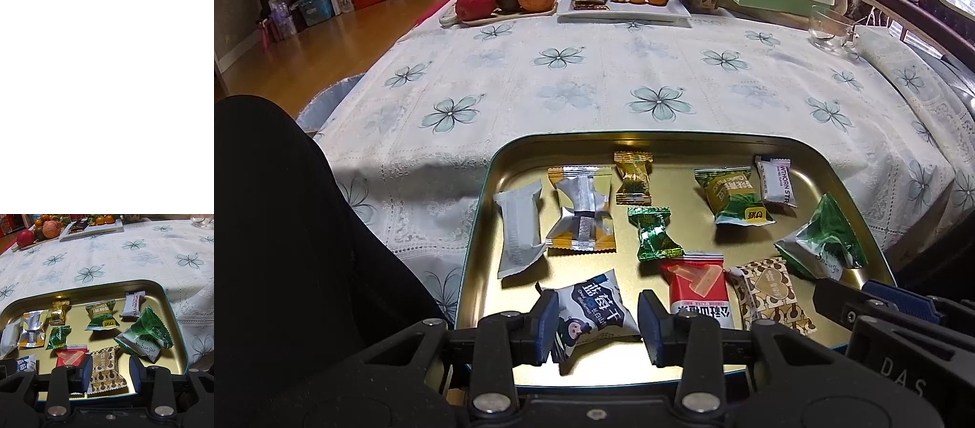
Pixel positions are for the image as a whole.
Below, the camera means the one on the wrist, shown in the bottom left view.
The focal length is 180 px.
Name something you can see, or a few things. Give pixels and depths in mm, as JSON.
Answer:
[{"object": "brown patterned packet", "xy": [107, 371], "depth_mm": 211}]

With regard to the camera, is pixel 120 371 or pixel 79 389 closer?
pixel 79 389

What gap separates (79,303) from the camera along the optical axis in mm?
341

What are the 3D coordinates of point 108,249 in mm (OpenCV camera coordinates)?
(4, -210, 510)

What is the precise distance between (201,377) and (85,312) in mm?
264

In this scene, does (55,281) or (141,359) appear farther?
(55,281)

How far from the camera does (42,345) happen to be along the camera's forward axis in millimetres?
286

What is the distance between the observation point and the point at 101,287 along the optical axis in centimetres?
32.4

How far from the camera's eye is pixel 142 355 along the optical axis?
0.235 metres

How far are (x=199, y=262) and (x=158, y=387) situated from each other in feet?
1.361

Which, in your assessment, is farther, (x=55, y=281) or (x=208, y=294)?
(x=55, y=281)

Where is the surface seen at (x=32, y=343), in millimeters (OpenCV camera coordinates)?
(-126, 39, 291)

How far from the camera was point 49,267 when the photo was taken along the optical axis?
50.2cm

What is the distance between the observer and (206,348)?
12.15 inches

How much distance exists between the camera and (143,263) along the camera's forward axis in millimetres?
420

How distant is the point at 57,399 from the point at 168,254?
457 millimetres

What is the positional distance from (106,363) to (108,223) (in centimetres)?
65.9

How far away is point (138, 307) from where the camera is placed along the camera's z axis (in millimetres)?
290
